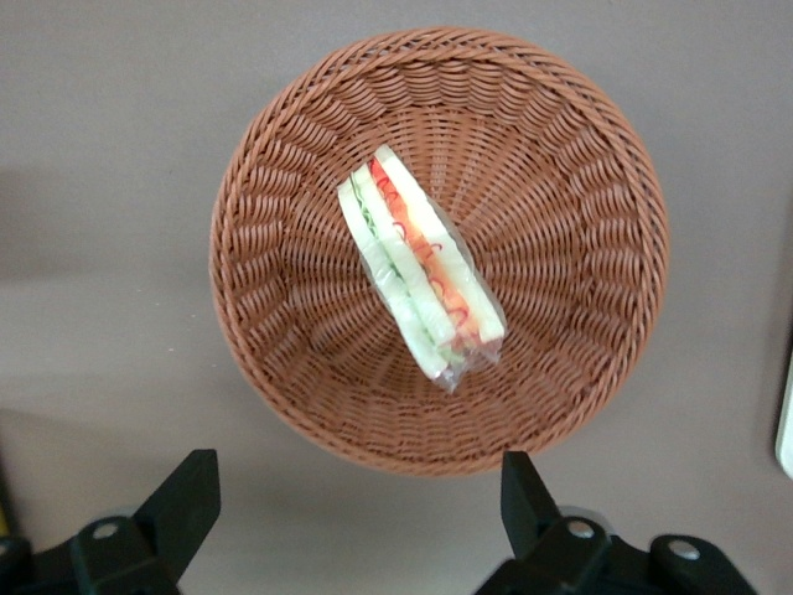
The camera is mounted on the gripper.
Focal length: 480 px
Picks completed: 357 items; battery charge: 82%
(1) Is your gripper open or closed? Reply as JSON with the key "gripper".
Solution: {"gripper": "open"}
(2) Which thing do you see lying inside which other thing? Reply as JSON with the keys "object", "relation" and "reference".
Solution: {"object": "sandwich", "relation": "in", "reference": "basket"}
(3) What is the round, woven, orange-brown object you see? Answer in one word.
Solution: Basket
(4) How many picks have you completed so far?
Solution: 357 items
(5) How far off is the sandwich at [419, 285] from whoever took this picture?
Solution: approximately 25.7 cm
